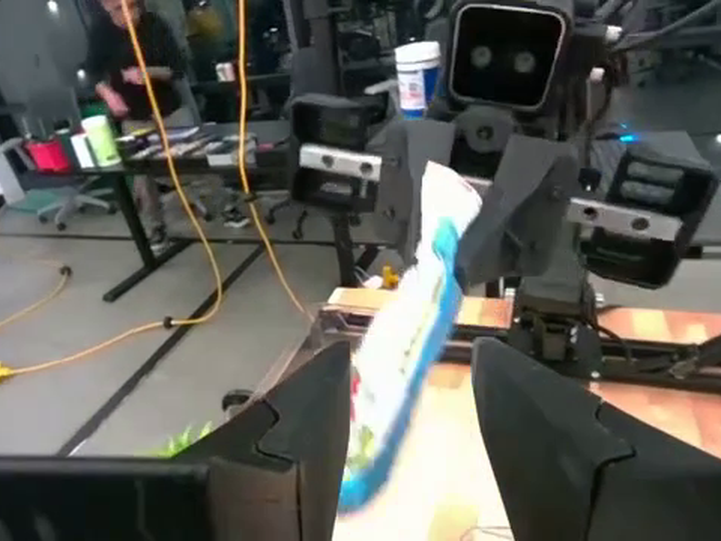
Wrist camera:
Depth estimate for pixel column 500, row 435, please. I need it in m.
0.09

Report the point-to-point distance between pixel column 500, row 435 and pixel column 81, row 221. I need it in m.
4.73

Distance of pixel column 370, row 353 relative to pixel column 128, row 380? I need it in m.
2.32

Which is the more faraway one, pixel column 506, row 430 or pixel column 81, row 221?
pixel column 81, row 221

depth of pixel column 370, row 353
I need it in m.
0.14

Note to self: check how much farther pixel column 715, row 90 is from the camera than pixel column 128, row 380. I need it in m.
1.14

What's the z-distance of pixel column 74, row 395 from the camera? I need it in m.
2.11

